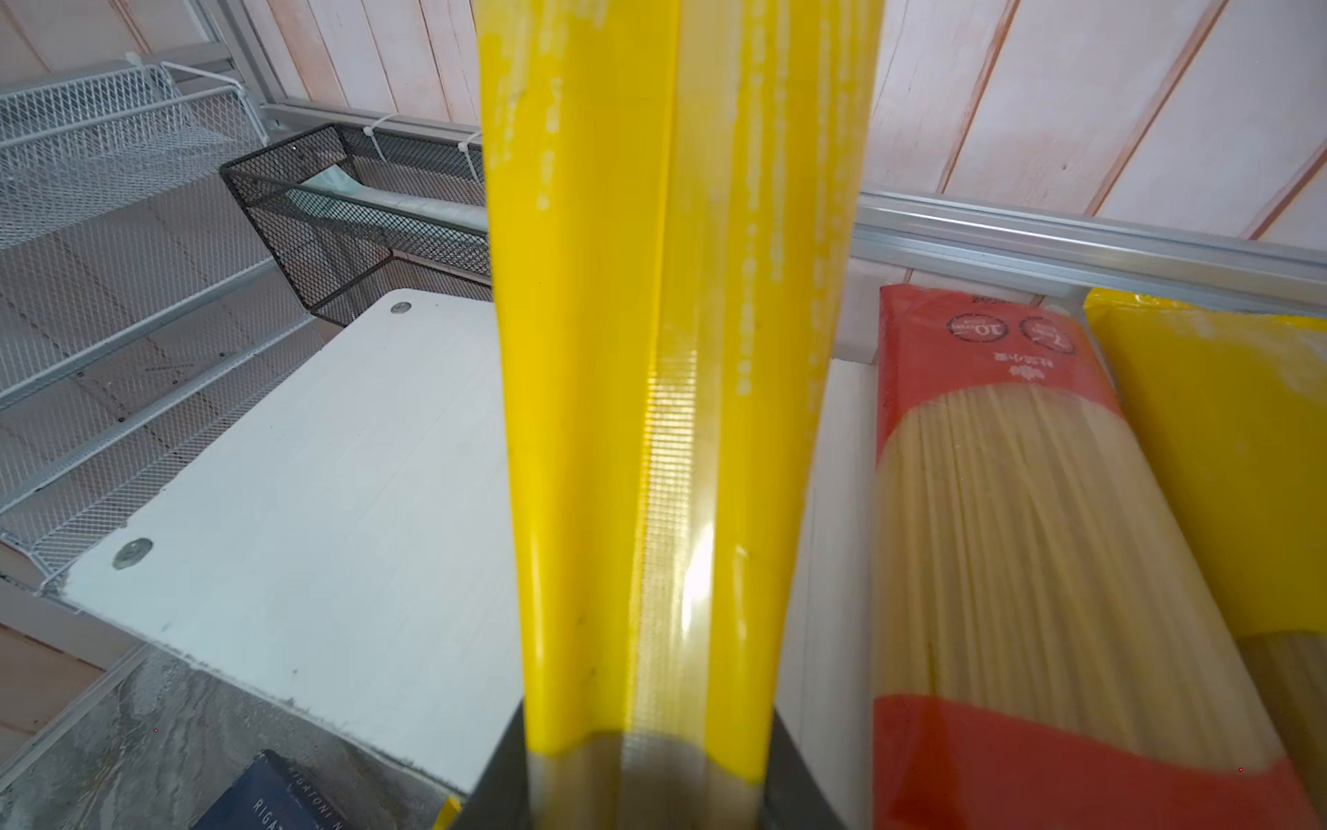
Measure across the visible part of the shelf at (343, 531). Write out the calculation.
Real span ≈ 20.2 cm
Opposite edges: (264, 698), (456, 297)
Apparent span = √((456 − 264)² + (698 − 297)²) = 445 px
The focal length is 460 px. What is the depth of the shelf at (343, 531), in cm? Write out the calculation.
Depth = focal length × real span ÷ apparent span = 460 × 20.2 ÷ 445 = 20.9 cm
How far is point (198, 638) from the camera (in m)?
0.155
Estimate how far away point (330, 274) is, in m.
0.469
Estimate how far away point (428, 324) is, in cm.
27.0
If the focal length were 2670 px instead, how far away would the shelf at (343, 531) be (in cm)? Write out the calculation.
Depth = focal length × real span ÷ apparent span = 2670 × 20.2 ÷ 445 = 121.2 cm
